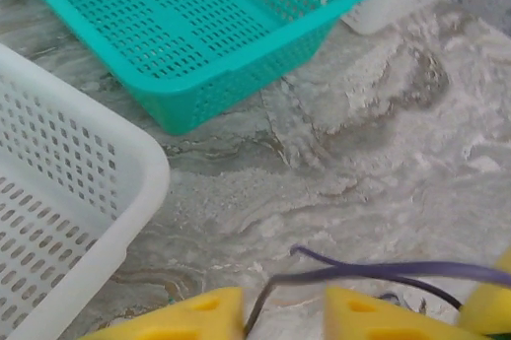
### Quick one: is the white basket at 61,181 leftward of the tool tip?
Yes

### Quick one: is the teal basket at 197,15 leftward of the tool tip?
Yes

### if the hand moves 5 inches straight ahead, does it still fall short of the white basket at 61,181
Yes

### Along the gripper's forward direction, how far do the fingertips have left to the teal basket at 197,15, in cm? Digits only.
41.3

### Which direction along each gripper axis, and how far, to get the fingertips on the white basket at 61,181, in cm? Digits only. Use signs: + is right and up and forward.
-16.9, -6.7, 18.8

